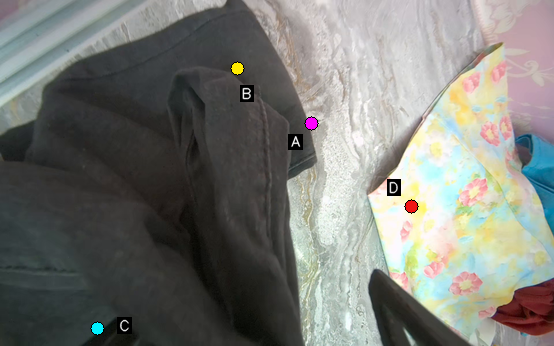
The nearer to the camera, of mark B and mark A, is mark B.
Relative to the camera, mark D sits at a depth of 29.7 centimeters.
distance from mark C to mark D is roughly 37.8 centimeters
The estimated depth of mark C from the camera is 14.4 centimeters.
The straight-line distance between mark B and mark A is 11.2 centimeters.
